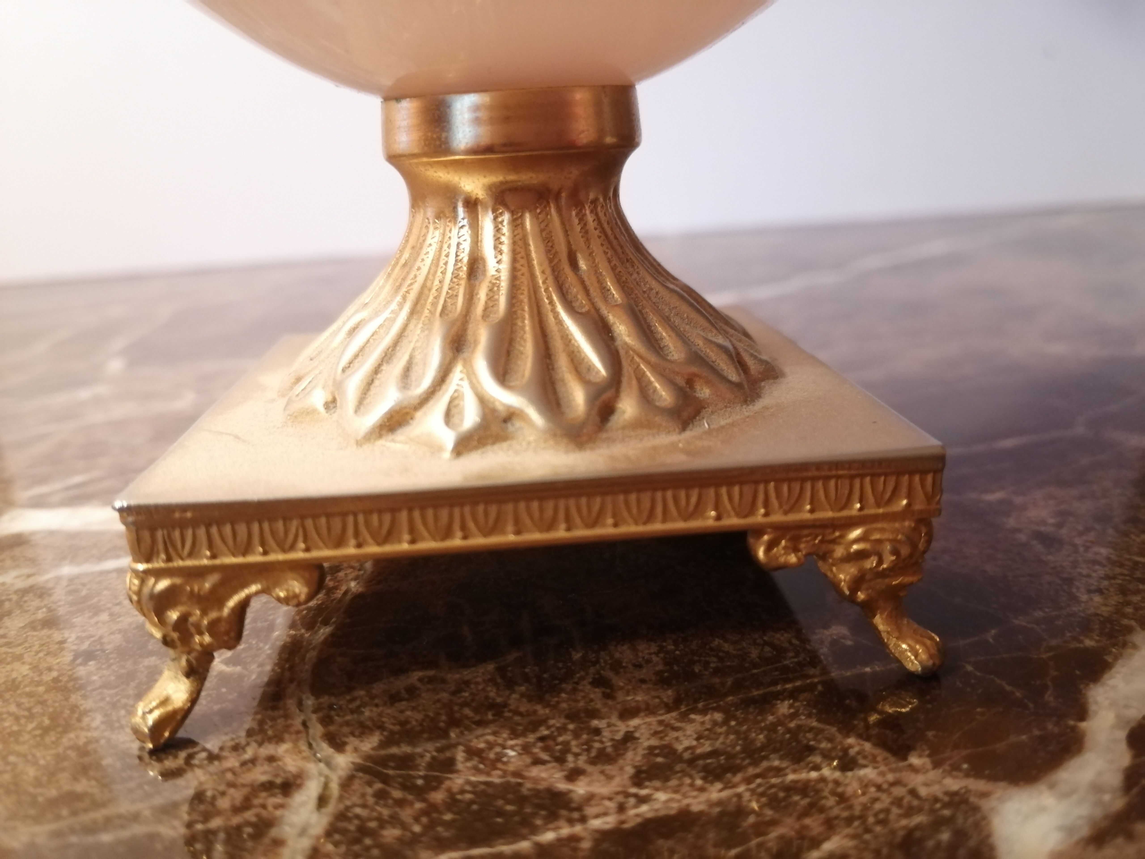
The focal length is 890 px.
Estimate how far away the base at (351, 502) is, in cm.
16.0
